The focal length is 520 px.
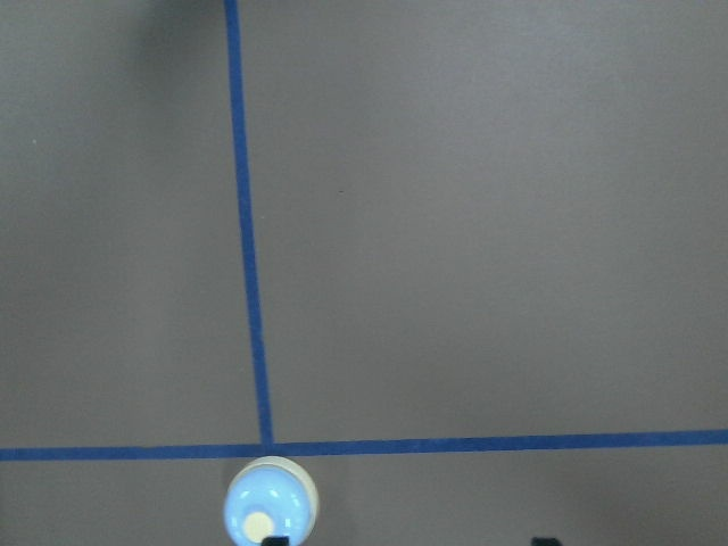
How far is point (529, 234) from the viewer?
14.46 inches

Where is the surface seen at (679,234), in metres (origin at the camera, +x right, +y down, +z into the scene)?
(0.213, -0.024, 0.354)

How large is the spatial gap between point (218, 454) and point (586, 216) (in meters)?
0.317

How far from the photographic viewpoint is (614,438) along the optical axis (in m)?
0.358

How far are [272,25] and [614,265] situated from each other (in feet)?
0.992

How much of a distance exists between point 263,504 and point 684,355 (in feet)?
0.986

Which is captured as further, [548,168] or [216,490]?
[216,490]

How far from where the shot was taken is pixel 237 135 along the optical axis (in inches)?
15.59

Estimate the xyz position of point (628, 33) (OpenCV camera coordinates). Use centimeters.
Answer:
(18.2, -16.4, 36.0)

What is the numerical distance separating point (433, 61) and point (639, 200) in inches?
6.81

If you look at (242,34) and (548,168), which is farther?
(242,34)

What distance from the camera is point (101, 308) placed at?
0.409 m

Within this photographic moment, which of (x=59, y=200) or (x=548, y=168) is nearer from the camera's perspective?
(x=548, y=168)

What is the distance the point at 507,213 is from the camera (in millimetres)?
369

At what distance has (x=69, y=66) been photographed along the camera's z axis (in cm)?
41.5

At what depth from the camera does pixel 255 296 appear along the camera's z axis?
39.2cm

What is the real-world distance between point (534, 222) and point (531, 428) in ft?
0.471

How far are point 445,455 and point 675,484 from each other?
0.154m

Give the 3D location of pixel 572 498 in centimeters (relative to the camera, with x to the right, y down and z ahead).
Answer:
(14.4, 15.7, 36.1)

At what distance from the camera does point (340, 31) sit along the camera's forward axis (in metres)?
0.386

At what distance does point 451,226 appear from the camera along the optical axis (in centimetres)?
37.4
